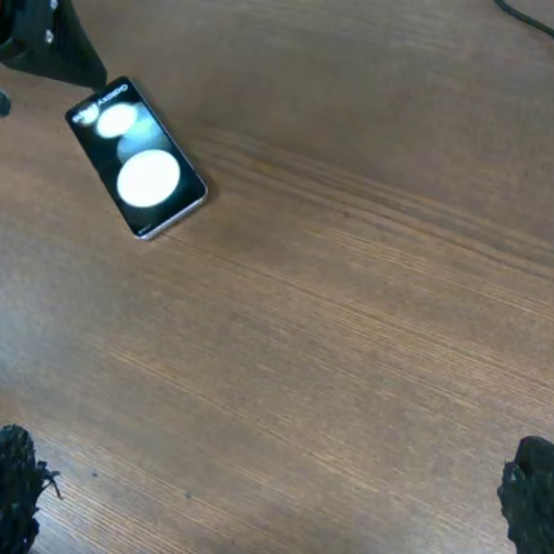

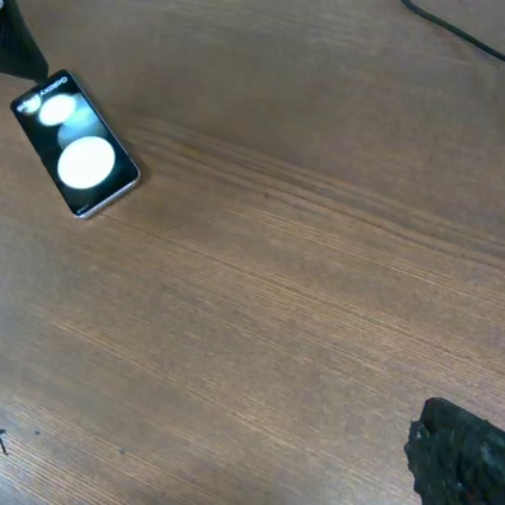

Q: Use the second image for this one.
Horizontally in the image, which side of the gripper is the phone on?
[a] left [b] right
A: a
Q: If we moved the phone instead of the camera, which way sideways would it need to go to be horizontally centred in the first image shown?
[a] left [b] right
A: b
